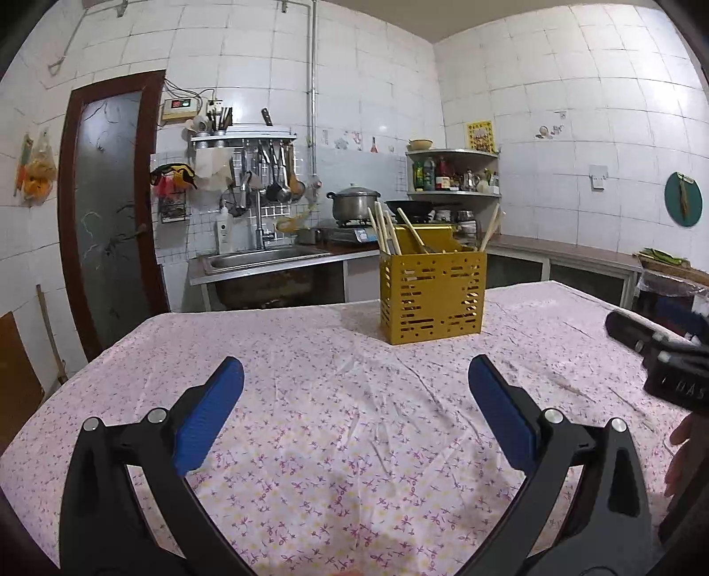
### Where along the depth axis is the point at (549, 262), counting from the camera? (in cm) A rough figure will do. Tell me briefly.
The point at (549, 262) is at a depth of 115 cm.

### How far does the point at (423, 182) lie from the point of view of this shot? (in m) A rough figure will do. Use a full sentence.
Measured from the camera, the point at (423, 182) is 1.94 m away.

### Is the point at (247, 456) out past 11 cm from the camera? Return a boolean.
True

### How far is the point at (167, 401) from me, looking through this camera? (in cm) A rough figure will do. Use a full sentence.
Looking through the camera, the point at (167, 401) is about 24 cm away.

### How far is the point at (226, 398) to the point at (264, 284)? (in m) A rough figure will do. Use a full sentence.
Taking depth into account, the point at (226, 398) and the point at (264, 284) are 0.98 m apart.

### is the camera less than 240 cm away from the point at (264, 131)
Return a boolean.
True

